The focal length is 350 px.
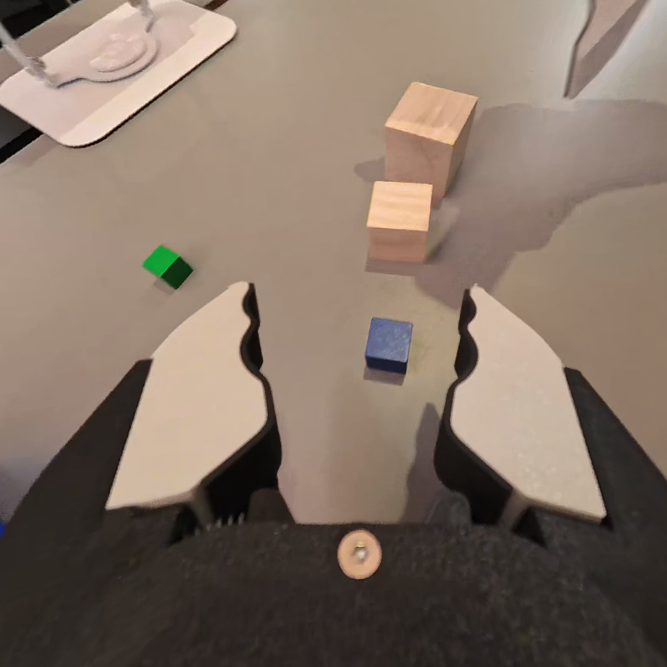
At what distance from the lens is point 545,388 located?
79mm

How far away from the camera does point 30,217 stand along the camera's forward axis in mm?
319

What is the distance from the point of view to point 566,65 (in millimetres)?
298

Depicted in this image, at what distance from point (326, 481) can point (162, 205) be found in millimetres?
255

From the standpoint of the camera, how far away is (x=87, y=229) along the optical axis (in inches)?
12.01

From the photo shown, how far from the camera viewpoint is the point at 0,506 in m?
0.234

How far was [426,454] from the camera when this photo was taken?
0.205 m

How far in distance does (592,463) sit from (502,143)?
0.297m

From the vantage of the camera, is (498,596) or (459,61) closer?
(498,596)

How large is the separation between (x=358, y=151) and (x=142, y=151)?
0.200m

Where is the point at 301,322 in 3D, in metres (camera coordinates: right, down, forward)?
(-0.021, -0.009, 0.247)

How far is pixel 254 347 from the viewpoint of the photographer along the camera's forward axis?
10.3 cm

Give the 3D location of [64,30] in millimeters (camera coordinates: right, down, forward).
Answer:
(-314, -359, 425)

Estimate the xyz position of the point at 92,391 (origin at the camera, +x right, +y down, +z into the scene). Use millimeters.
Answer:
(-156, 37, 252)

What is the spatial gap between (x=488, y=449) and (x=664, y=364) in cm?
21.6

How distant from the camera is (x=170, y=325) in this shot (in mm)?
261

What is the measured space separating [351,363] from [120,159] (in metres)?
0.289

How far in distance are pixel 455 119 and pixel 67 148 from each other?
0.354 metres

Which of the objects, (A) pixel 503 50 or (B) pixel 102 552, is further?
(A) pixel 503 50

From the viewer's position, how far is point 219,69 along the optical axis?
361mm
